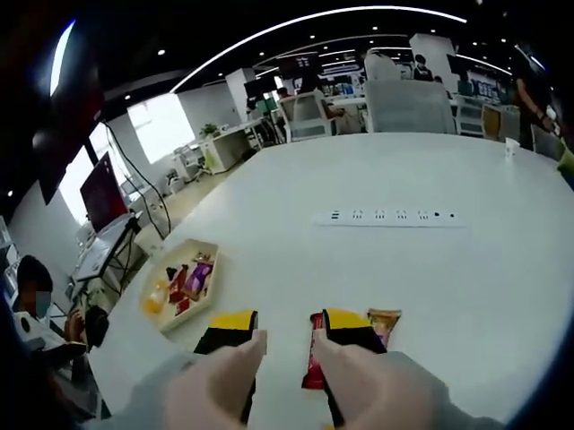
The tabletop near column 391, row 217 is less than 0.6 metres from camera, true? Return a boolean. True
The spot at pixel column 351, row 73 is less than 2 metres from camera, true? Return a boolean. False
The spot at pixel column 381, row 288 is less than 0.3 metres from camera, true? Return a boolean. True
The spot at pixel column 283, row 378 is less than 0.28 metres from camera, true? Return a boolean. True
